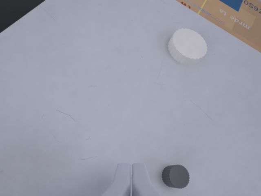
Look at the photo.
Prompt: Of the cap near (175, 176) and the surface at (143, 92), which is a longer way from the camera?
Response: The surface at (143, 92)

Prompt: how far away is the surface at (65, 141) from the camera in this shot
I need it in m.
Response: 0.149 meters

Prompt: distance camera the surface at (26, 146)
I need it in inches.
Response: 5.5 inches

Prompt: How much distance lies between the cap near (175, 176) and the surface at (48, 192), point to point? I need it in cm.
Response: 9.8 centimeters

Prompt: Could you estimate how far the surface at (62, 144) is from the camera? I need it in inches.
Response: 5.8 inches

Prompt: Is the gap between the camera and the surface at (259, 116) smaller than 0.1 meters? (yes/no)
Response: No

